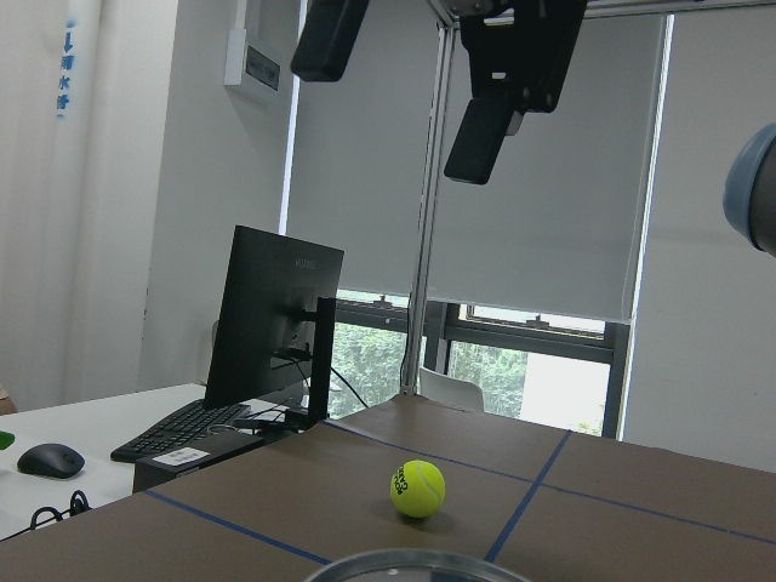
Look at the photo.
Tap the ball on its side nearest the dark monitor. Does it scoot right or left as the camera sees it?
Right.
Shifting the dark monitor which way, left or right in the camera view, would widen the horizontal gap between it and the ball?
Left.
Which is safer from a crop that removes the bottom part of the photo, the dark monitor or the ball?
The dark monitor.
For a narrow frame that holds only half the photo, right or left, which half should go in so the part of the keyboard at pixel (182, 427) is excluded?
Right.
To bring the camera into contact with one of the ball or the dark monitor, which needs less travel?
The ball.
